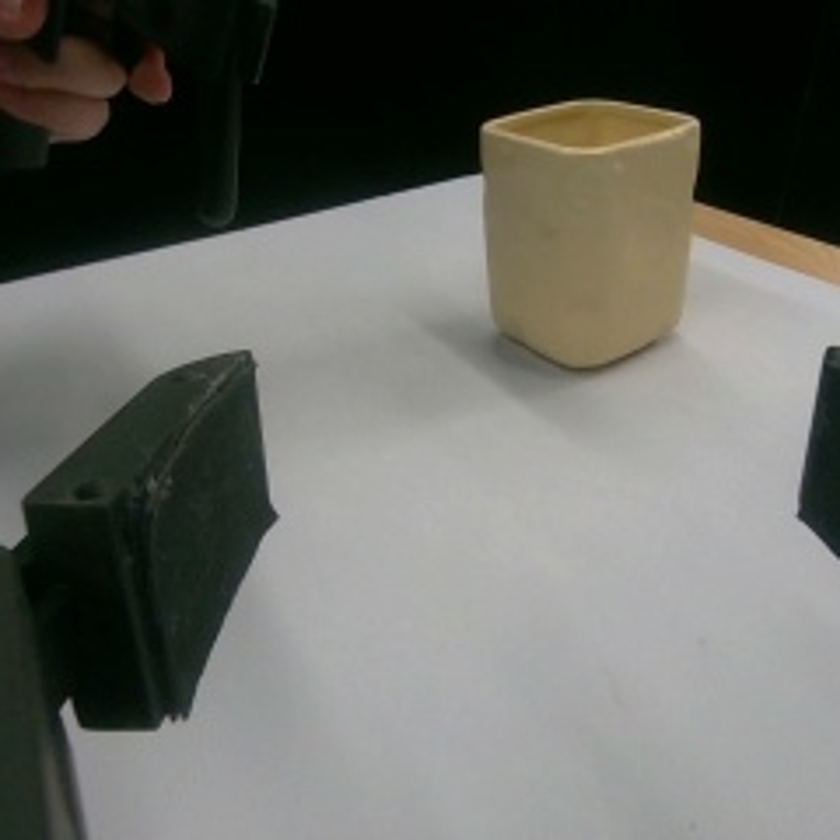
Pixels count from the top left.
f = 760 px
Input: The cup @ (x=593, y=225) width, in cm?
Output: 10.1 cm
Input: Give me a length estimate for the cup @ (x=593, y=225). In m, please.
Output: 0.143 m
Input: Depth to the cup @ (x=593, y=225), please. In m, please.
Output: 0.334 m
